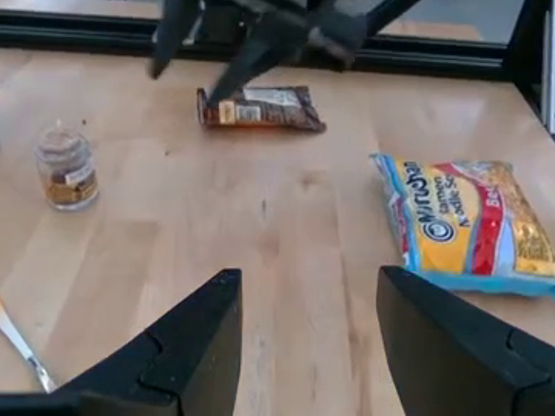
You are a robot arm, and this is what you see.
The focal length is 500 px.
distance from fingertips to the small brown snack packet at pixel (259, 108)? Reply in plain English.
It measures 39.2 cm.

